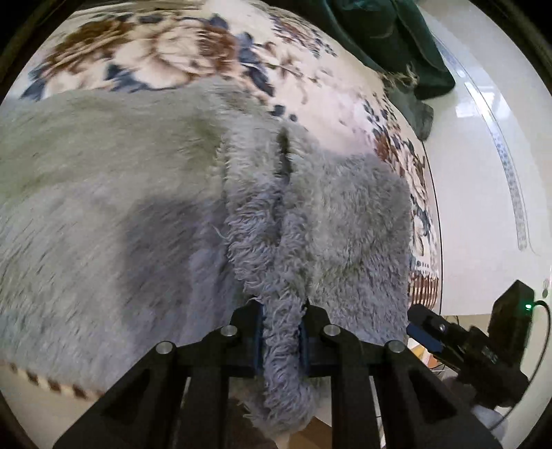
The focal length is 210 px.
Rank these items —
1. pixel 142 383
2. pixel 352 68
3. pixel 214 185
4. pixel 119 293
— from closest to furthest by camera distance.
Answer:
pixel 142 383 < pixel 119 293 < pixel 214 185 < pixel 352 68

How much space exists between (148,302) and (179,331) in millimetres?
30

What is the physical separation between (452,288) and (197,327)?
0.82m

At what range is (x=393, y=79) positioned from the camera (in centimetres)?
46.8

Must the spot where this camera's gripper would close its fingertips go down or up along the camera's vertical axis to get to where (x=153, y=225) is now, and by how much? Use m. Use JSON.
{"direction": "up", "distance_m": 0.042}

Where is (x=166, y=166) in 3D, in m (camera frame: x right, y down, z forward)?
(-0.083, -0.051, 0.135)

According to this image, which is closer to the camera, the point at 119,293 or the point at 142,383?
the point at 142,383

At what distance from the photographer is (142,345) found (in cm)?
10.9

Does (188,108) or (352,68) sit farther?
(352,68)

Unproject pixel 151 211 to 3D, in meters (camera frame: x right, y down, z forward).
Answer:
(-0.090, -0.016, 0.129)

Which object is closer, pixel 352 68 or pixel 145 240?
pixel 145 240

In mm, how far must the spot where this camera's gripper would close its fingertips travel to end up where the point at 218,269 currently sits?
45

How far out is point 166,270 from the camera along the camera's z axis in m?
0.13

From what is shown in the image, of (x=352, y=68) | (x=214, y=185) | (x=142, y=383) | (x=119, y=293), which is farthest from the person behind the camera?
(x=352, y=68)

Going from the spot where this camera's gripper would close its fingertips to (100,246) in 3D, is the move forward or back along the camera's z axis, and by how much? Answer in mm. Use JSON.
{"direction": "back", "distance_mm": 26}

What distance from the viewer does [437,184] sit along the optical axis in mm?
626

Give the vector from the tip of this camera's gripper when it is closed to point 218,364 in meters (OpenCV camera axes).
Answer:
(-0.020, 0.009, -0.071)

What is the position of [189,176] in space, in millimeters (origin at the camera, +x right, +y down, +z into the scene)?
(-67, -44, 146)

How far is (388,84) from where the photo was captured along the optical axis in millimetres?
473

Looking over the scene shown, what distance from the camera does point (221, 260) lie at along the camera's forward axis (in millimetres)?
144

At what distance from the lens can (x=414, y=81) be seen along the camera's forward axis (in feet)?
1.48

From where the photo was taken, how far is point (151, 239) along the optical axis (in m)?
0.13

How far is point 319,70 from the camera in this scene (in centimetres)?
30.2

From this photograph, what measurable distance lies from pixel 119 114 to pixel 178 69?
11.2cm

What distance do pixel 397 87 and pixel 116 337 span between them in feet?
2.74

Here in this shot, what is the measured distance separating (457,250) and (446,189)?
23.5cm

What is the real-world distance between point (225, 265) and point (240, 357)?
0.277 ft
